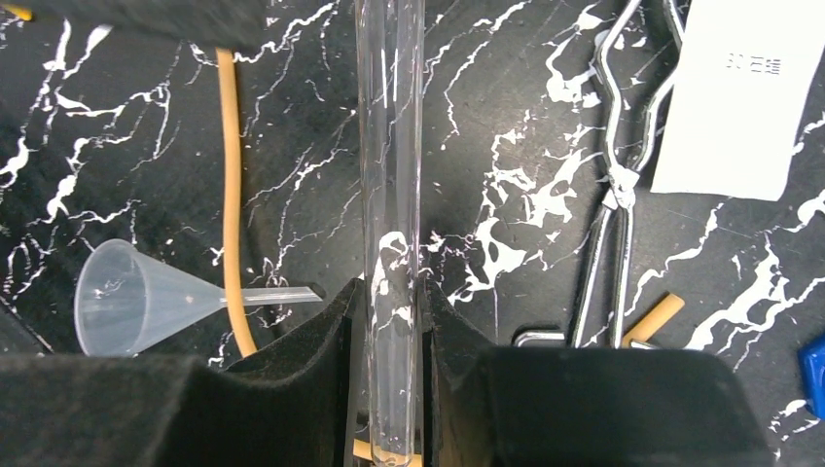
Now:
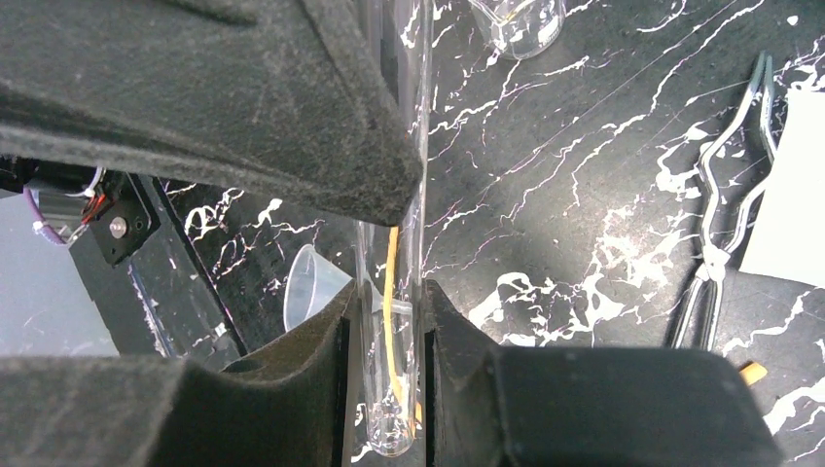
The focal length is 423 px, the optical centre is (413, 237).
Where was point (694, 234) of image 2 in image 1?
[596, 153]
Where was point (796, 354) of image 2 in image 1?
[712, 276]
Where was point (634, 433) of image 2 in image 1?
on the gripper
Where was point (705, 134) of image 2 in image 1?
[599, 21]
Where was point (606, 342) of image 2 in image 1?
[511, 298]
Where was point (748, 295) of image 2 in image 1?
[660, 217]
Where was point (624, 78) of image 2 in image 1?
out of view
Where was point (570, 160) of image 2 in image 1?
[440, 74]
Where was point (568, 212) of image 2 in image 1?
[447, 145]
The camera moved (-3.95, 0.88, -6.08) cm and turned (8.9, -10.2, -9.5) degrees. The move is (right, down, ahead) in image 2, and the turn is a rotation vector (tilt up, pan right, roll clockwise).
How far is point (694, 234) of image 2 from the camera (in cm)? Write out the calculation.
Match in image 1: (596, 153)
Lens distortion: small
Corrected for the turn = (596, 153) rotated by (-8.9, 10.2, 9.5) degrees = (698, 255)
Disparity in y = 255 - 234 = 21 px
Pixels from centre = 255 - 237 = 18 px
Depth = (focal length * move down - pixels from centre * move ahead) / disparity = (423 * 0.88 - 18 * (-6.08)) / 21 = (372.24 - (-109.44)) / 21 = 481.68 / 21 = 22.9 cm
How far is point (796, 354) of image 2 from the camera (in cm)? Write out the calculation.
Match in image 1: (712, 276)
Lens distortion: small
Corrected for the turn = (712, 276) rotated by (-8.9, 10.2, 9.5) degrees = (839, 423)
Disparity in y = 423 - 354 = 69 px
Pixels from centre = 423 - 237 = 186 px
Depth = (focal length * move down - pixels from centre * move ahead) / disparity = (423 * 0.88 - 186 * (-6.08)) / 69 = (372.24 - (-1130.88)) / 69 = 1503.12 / 69 = 21.8 cm
